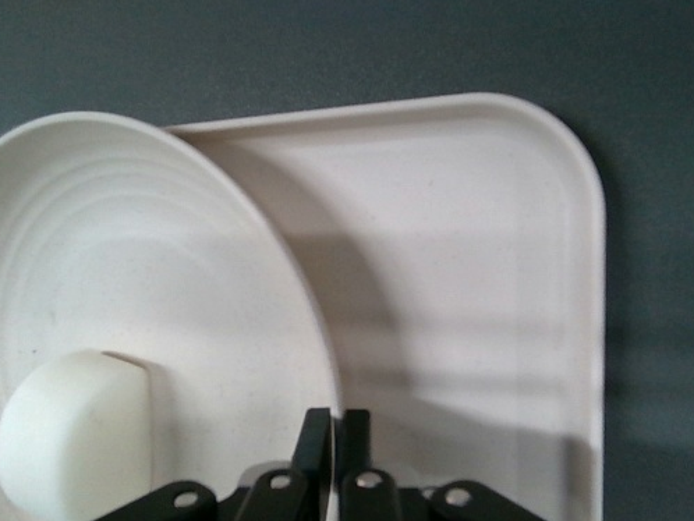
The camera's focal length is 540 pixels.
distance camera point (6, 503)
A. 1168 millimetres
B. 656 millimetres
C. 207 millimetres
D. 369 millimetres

C

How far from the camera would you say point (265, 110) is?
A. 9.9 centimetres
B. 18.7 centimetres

B

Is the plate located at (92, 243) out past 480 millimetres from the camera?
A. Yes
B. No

B

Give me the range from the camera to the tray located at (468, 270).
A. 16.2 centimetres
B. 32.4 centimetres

A

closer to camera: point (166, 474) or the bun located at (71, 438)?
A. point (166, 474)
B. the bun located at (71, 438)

B

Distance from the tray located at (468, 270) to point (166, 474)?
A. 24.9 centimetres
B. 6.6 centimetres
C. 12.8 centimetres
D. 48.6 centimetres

C

